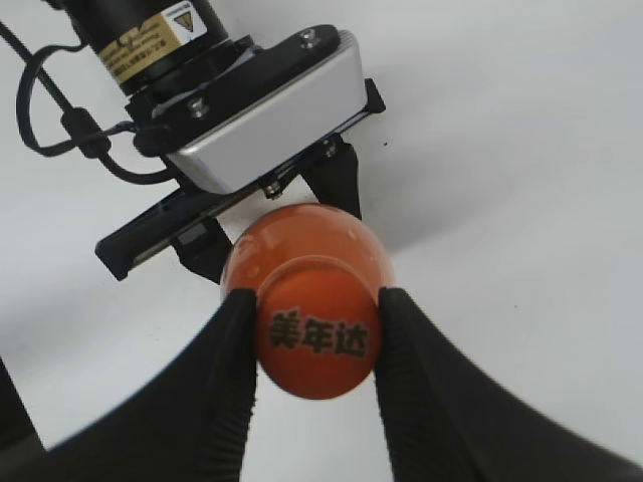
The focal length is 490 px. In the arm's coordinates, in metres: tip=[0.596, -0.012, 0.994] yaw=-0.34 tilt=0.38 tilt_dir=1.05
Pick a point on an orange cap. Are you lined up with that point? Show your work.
Orange cap: pixel (316, 336)
Spot straight below the gripper: (319, 327)
Offset right in the image ~ -0.002 m
Offset up in the image ~ 0.003 m
Image right, in the arm's axes = (cos(yaw), sin(yaw)) = (cos(-0.34), sin(-0.34)) = (0.943, -0.333)
Image up, in the arm's axes = (-sin(yaw), cos(yaw)) = (0.333, 0.943)
Move = offset right * image right + offset up * image up = -0.002 * (0.943, -0.333) + 0.003 * (0.333, 0.943) = (-0.001, 0.003) m
New position = tip + move = (0.596, -0.012) + (-0.001, 0.003) = (0.595, -0.009) m
Distance to move = sqrt((-0.001)**2 + 0.003**2) = 0.003 m
Lined up (within 0.02 m)? 0.003 < 0.02, so yes
